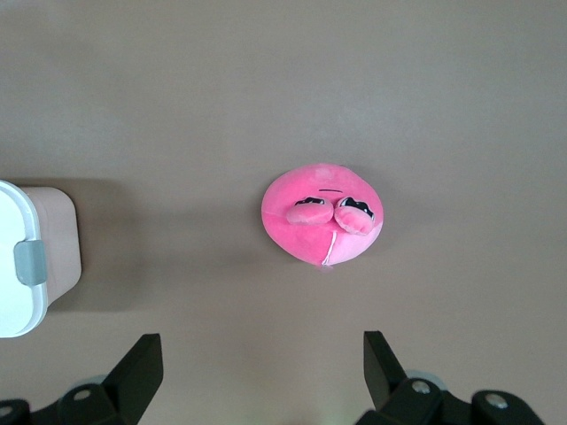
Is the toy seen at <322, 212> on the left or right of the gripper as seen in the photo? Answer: Right, judging by the image.
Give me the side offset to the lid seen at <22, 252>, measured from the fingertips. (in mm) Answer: My estimate is 308 millimetres left.
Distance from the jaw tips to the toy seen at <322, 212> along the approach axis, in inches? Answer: Approx. 10.8 inches.
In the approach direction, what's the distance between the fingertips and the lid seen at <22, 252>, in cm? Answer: About 25.3 centimetres.
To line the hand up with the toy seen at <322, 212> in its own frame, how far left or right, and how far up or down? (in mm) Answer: Shift 59 millimetres right and 31 millimetres up.
